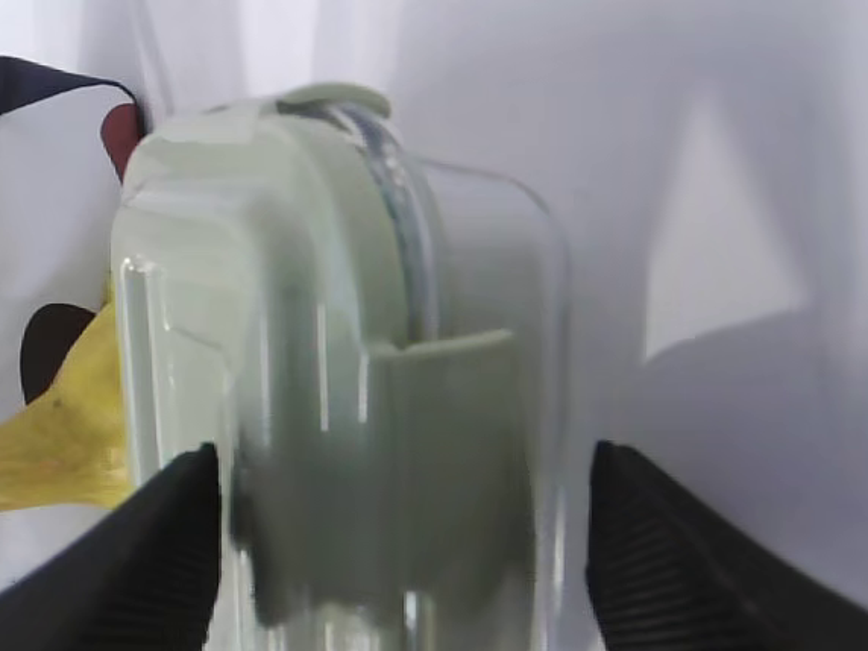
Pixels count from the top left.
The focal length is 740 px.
The pear at 53,434, left or right of the fingertips, and how much? Report lengths in mm. Tell me briefly.
Answer: 98 mm left.
What forward advance puts the fingertips level with the pear at 53,434? Report lengths in mm. Tell me briefly.
Answer: About 88 mm, forward only.
Where is the box at 372,457 left-right relative to the gripper fingers, and how far? Report lengths in mm. Tell me briefly.
Answer: From here, 4 mm left.
The box at 372,457 — depth? Report lengths in mm. Answer in a sentence.
Answer: That's 97 mm.
